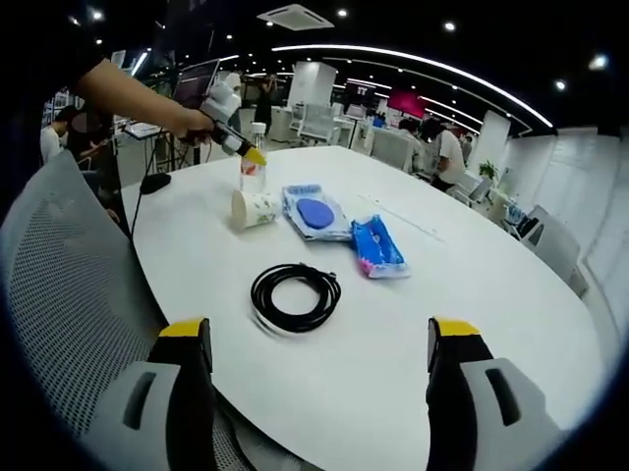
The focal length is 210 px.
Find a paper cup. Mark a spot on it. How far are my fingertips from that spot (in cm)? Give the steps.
Where the fingertips would meet: pixel (335, 316), depth ≈ 12.8 cm
Paper cup: pixel (252, 208), depth ≈ 34.6 cm
Ahead = object depth - fingertip depth = 34.6 - 12.8 = 21.8 cm
Right of the fingertips ≈ -12.6 cm
Down from the fingertips ≈ -9.6 cm
Distance = √(ahead² + right² + down²) = √(21.8² + (-12.6)² + (-9.6)²) = 26.9 cm
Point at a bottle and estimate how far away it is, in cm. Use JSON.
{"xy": [252, 172], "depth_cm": 42.4}
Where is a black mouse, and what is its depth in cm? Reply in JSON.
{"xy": [155, 182], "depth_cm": 41.8}
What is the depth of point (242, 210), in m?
0.35
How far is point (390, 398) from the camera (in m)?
0.17
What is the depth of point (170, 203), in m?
0.39
